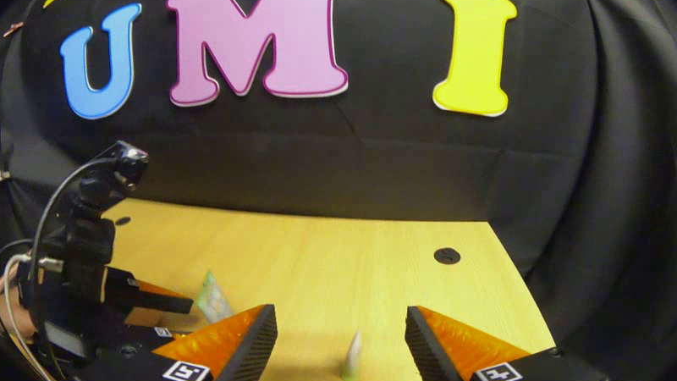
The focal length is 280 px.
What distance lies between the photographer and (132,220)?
569 millimetres

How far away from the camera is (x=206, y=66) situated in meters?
0.431

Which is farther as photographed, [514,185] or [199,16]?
[514,185]

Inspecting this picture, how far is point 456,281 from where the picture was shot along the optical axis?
16.44 inches

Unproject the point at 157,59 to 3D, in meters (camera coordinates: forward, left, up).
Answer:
(0.416, 0.387, 0.317)

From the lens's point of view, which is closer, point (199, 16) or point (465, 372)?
point (465, 372)

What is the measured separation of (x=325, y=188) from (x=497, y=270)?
403 millimetres

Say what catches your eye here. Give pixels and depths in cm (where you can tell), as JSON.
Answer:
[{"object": "slim tube", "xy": [352, 357]}, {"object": "wide tube", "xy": [211, 295]}, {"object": "table", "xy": [321, 260], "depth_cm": 48.1}]

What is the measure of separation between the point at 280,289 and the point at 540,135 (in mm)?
628

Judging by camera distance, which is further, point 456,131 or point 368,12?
point 456,131

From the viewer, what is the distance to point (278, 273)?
43.9 centimetres

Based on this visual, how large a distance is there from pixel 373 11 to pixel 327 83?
0.175 meters

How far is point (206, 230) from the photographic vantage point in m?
0.555

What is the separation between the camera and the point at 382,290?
0.407 meters

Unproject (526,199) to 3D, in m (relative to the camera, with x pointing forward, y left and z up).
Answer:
(0.552, -0.466, -0.025)

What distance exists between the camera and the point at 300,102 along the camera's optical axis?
470 mm

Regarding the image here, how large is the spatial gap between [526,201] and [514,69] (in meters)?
0.363

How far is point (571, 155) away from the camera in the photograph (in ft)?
1.560
